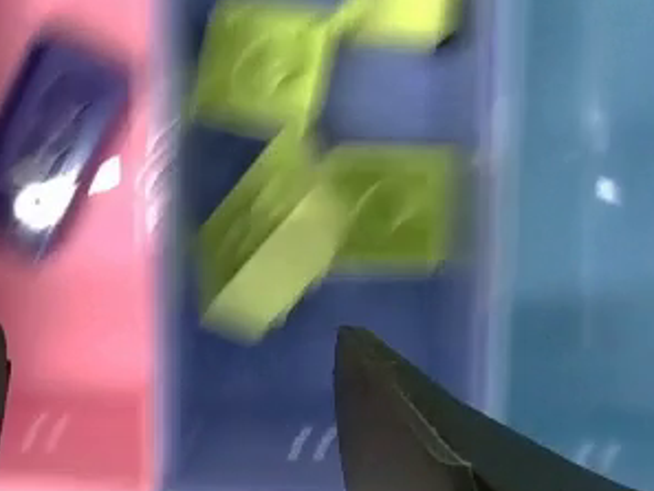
Can you tell me which is farther away, the spot at (562, 353) or the spot at (329, 256)? Answer: the spot at (562, 353)
Tell me the distance from the viewpoint to the spot at (225, 146). Roughly is fine. Answer: 246 mm
How far away does the spot at (450, 159) sit from the point where this was shot? Roughly is fine. Answer: 234 mm
I'd like the distance from the camera to the spot at (216, 371). Roughly is fine. Answer: 262 mm
Estimate, in the real 3D scene, the distance from the spot at (329, 256) to the spot at (216, 371). Roughly is fine. Answer: 62 mm
